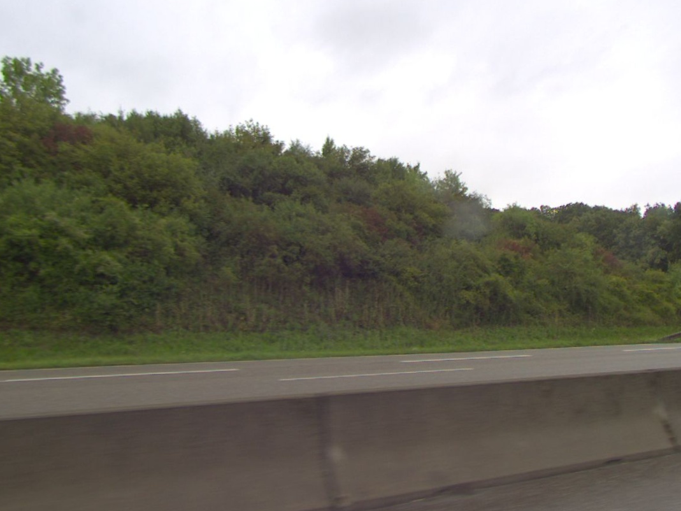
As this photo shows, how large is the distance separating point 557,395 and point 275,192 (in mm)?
33609

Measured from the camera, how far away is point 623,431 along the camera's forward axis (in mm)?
6077

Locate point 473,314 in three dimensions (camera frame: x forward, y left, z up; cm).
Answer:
(3525, -751, -320)

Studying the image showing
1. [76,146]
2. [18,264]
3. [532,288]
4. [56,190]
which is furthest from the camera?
[532,288]

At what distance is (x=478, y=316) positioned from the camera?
35.1 metres

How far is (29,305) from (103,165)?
34.5ft

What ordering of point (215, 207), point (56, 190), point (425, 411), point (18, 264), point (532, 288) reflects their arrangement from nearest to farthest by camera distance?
point (425, 411) < point (18, 264) < point (56, 190) < point (215, 207) < point (532, 288)

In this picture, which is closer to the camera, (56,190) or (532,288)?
(56,190)

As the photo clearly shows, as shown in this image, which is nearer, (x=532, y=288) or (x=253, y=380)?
(x=253, y=380)

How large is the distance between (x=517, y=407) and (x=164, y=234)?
23.0m

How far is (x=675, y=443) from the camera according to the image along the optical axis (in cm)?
639

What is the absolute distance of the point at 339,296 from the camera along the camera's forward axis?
31.3 m

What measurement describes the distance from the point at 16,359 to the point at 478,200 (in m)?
38.1

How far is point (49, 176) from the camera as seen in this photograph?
2971 cm

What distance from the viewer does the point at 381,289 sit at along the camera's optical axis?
33.4m

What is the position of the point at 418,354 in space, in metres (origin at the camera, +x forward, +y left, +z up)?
(21.69, -2.70, -3.32)

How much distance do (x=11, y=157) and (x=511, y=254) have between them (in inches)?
1100

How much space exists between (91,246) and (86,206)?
273cm

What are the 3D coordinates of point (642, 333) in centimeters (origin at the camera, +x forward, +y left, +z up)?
(3491, -1685, -421)

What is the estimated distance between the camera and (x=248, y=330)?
2701 cm

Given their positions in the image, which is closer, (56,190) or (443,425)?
(443,425)

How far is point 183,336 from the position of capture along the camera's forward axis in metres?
25.1

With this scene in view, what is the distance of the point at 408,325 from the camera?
31240mm
